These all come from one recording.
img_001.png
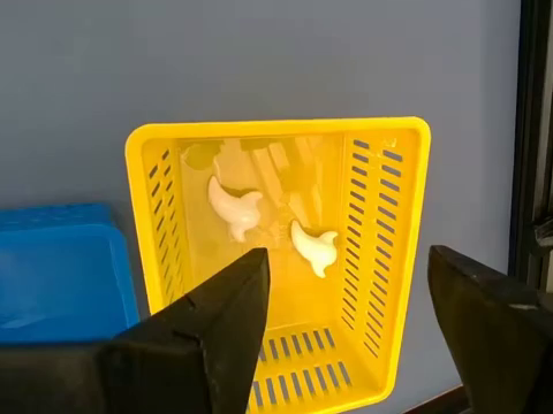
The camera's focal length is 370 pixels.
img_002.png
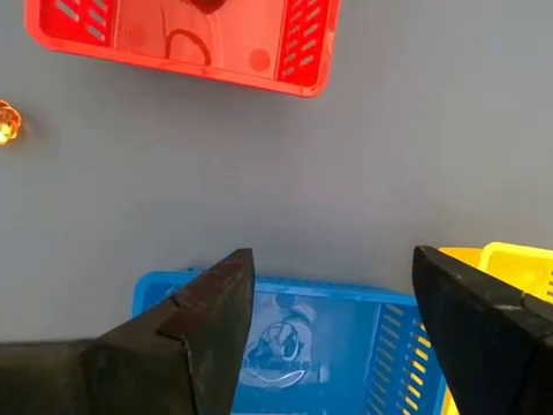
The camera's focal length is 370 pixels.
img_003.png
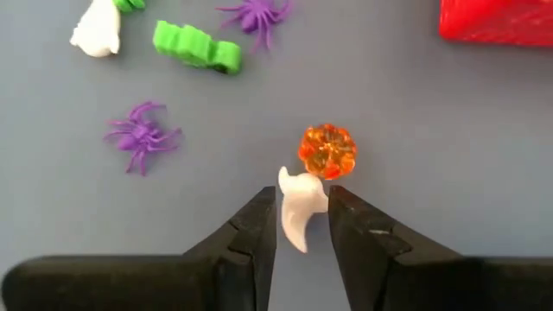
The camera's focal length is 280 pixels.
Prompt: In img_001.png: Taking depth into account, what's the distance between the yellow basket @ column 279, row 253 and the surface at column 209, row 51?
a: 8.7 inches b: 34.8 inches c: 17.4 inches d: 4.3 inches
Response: d

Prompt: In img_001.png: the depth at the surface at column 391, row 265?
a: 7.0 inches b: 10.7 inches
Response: a

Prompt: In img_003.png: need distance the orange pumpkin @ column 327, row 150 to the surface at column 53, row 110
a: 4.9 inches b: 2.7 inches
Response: a

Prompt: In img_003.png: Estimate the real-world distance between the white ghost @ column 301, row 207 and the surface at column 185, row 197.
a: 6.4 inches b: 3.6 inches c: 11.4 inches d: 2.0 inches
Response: d

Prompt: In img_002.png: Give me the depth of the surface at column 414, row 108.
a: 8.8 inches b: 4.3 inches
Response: a

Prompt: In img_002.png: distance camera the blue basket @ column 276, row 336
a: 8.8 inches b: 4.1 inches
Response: a

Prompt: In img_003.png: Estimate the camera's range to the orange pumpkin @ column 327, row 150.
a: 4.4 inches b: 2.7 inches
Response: a

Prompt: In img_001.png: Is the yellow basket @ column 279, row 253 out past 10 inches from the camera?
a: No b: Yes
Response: a

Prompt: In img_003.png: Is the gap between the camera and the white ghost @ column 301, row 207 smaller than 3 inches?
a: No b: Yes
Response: a

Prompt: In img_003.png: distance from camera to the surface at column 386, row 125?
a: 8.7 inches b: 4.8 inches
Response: b

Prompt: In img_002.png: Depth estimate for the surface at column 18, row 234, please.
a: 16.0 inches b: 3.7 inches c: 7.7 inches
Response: c

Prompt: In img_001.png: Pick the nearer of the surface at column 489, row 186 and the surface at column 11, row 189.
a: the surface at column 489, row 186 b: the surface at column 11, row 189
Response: b

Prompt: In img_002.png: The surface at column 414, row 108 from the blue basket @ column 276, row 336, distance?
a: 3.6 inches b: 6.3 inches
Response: b

